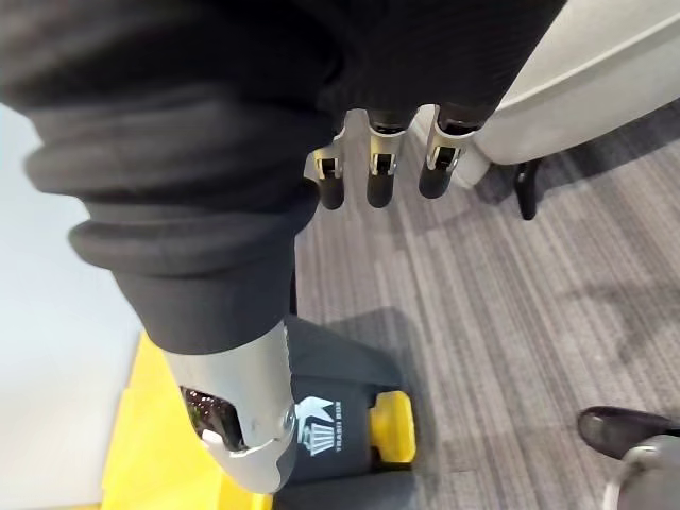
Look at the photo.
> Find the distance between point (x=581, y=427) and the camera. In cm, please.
47.2 cm
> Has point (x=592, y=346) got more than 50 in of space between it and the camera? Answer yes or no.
no
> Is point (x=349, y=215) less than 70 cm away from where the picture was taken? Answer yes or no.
no
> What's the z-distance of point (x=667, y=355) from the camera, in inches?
17.6 in
